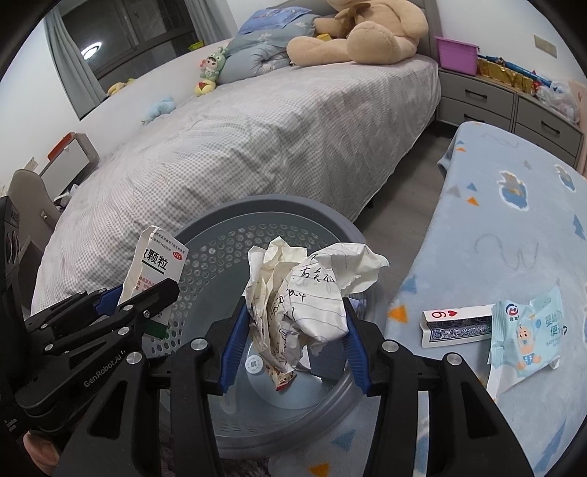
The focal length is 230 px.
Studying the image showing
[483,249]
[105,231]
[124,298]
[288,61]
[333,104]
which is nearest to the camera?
[124,298]

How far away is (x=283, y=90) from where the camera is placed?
44.4cm

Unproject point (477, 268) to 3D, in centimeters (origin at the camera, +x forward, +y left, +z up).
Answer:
(15.4, -16.7, -2.1)

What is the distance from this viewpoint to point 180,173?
1.001 feet

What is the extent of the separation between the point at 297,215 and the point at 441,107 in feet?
4.13

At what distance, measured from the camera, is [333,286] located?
0.361 feet

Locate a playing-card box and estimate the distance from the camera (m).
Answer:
[455,325], 0.124 m

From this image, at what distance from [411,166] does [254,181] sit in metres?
0.87

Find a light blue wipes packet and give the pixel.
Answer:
(525,330)

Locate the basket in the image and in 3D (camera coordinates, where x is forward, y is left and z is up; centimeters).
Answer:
(272, 206), at (25.3, 2.5, 4.5)

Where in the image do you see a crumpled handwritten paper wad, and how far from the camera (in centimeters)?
[316, 294], 10.6 centimeters

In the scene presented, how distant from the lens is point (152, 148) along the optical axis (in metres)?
0.47

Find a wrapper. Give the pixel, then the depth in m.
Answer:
(281, 378), 0.329 m

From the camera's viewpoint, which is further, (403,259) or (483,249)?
(403,259)

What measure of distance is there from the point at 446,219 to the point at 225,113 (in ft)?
1.50

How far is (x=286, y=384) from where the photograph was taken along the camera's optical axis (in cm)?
32.9

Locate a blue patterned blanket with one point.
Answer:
(514, 228)

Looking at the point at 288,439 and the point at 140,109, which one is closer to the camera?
the point at 288,439

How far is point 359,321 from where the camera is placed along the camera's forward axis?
0.09 m

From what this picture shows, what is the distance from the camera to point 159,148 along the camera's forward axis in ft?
1.41

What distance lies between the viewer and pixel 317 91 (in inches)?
15.90

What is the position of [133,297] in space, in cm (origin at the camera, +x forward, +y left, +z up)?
(11.5, 10.3, -3.3)

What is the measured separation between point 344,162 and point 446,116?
979mm
